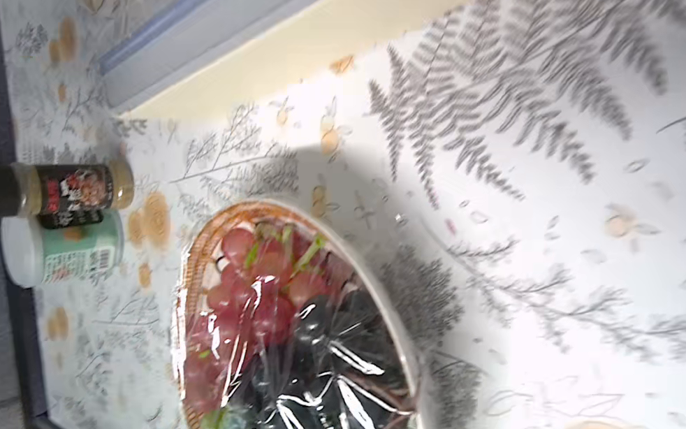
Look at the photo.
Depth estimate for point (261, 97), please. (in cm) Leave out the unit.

30.6

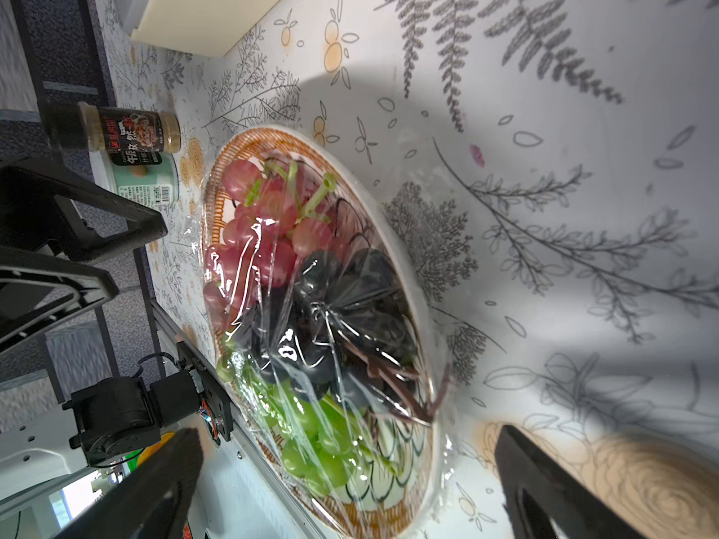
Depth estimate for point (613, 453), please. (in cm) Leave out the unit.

10.1

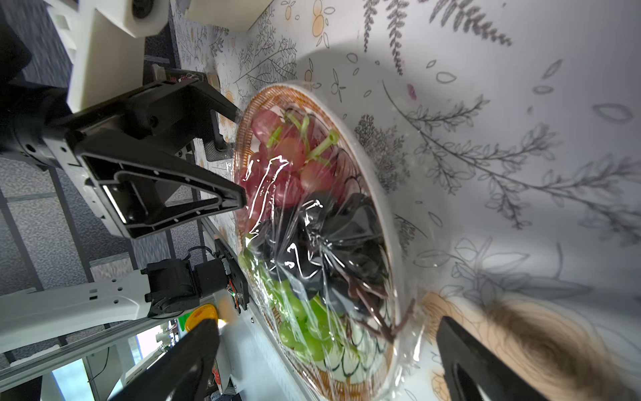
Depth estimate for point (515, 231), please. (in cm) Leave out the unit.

8.7

